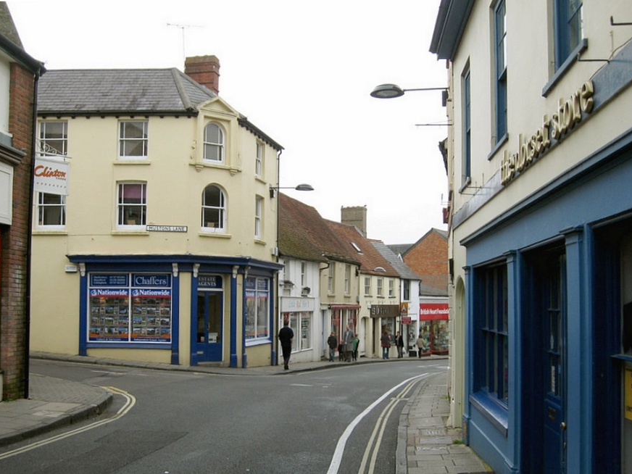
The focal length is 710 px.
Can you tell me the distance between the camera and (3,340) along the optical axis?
492 inches

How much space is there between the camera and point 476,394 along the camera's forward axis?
1025cm

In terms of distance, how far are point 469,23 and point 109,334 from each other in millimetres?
18560

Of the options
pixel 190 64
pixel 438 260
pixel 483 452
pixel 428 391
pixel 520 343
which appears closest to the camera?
pixel 520 343

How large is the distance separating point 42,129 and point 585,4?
23.3m

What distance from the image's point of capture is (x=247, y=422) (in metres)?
12.2

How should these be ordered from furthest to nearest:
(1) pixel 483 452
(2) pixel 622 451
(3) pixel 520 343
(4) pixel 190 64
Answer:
1. (4) pixel 190 64
2. (1) pixel 483 452
3. (3) pixel 520 343
4. (2) pixel 622 451

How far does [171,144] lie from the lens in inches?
986

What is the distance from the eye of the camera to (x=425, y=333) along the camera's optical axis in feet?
181

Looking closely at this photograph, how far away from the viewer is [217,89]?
29.6m

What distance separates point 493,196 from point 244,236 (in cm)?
1854

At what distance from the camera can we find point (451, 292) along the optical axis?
14.3m

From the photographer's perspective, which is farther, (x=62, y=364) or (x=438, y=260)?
(x=438, y=260)

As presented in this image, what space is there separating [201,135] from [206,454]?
17.3 metres

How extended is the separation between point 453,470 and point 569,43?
530cm

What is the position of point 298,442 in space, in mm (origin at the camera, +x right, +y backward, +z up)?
(-255, -10653, -3072)

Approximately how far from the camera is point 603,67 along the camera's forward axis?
4694 mm

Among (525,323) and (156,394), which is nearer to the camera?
(525,323)

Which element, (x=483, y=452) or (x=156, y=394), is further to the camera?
(x=156, y=394)

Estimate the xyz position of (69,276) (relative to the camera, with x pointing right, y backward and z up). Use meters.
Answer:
(-8.75, -25.12, -1.40)

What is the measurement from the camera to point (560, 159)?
5.75 metres

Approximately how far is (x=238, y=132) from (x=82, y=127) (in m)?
5.52

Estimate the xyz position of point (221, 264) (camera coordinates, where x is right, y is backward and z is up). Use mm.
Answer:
(-3424, -25735, -1010)
